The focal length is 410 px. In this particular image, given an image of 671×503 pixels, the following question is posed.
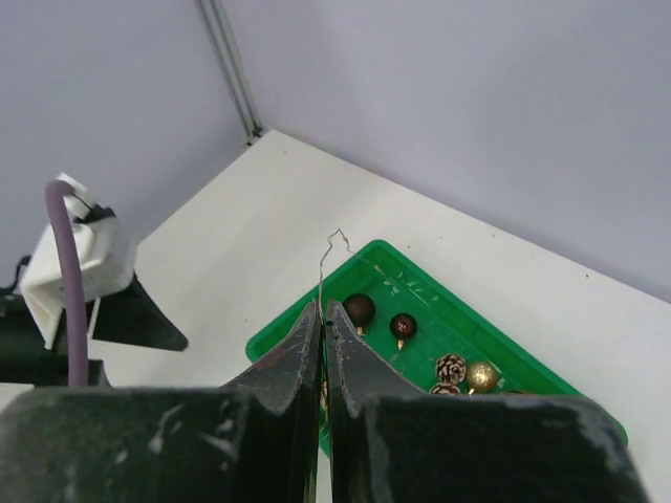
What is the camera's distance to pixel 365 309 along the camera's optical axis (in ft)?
1.813

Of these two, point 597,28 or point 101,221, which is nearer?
point 101,221

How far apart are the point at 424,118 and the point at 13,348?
21.48 inches

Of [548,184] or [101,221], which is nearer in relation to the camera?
[101,221]

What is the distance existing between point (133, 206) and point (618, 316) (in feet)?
2.679

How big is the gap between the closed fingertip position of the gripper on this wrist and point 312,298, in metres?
0.411

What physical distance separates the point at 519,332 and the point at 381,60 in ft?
1.385

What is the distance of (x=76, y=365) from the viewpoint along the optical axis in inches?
8.22

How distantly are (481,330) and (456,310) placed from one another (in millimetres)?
39

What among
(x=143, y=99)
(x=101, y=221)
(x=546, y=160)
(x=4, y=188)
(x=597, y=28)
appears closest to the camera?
(x=101, y=221)

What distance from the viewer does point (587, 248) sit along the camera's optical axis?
1.893 ft

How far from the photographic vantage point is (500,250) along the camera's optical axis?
2.063 feet

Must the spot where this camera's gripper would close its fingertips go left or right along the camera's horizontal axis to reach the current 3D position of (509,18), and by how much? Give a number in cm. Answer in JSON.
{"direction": "right", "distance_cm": 18.8}

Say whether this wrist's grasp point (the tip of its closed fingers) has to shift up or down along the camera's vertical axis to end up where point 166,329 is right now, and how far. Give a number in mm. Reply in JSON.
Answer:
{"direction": "down", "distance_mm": 45}

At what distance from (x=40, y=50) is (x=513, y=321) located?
2.449 feet

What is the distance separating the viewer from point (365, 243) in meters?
0.669

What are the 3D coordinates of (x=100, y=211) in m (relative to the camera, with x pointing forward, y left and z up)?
(0.238, 0.137, 0.026)

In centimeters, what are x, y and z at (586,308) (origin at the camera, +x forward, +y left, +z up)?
(55.9, -34.5, -7.4)

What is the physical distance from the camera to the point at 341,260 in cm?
65.6

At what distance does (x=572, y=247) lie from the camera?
594mm

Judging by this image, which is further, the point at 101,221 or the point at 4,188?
the point at 4,188

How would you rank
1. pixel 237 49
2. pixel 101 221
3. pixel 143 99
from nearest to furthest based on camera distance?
pixel 101 221
pixel 143 99
pixel 237 49

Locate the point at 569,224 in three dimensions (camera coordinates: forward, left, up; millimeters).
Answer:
(568, -326, 42)

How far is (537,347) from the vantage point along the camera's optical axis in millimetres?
538

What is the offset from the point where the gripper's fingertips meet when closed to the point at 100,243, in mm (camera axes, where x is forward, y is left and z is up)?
(72, 124, 26)

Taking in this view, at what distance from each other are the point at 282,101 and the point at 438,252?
41.9 centimetres

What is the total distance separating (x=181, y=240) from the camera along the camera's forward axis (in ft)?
2.366
